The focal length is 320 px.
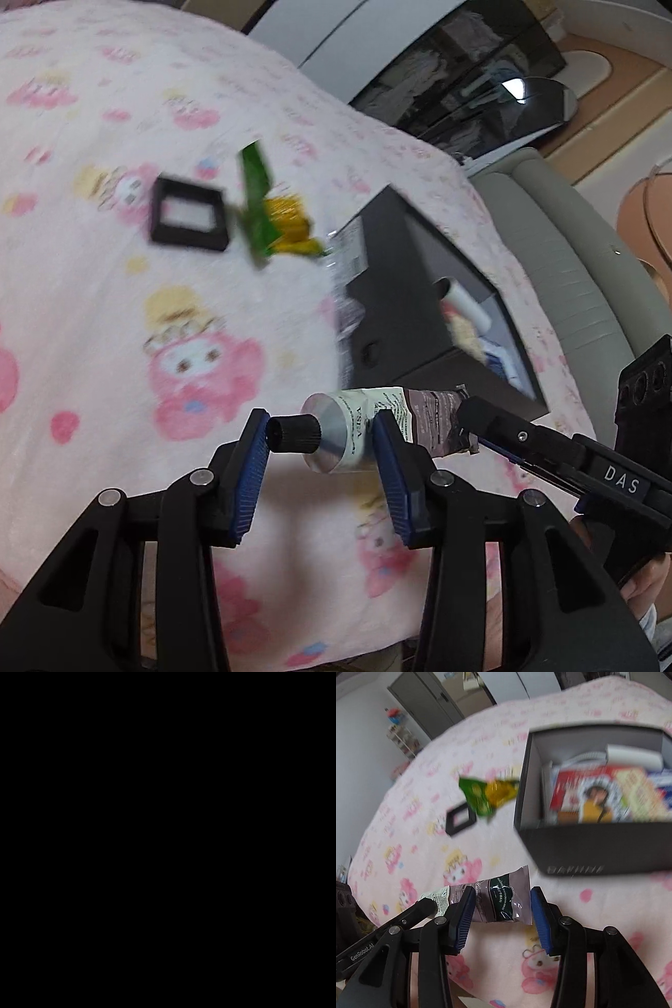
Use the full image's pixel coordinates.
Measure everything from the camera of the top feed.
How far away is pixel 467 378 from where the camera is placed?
0.245 meters

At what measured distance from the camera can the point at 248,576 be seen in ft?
0.445

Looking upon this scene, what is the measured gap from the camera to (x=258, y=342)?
0.732 ft

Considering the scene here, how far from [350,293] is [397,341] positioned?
0.095 metres

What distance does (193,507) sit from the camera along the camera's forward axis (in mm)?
64

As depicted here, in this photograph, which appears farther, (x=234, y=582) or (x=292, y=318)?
(x=292, y=318)

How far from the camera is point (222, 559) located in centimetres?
13.2

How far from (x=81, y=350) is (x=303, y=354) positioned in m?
0.162

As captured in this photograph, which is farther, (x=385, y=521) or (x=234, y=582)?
(x=385, y=521)

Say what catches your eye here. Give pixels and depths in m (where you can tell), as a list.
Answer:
- pink blanket [36, 311]
- hand cream tube [351, 424]: 0.119 m
- grey sofa [574, 290]: 0.816 m

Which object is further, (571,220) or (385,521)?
(571,220)

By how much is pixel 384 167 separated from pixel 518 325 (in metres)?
0.557

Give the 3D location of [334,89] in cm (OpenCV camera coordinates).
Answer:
(1.3, -150.1, 150.4)

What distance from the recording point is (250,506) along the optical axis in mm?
80

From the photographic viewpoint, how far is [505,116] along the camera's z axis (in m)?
1.666

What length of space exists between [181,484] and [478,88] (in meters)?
2.386

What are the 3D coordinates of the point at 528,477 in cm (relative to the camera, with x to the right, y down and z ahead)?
(29.6, 21.3, 38.3)

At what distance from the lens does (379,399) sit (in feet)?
0.442
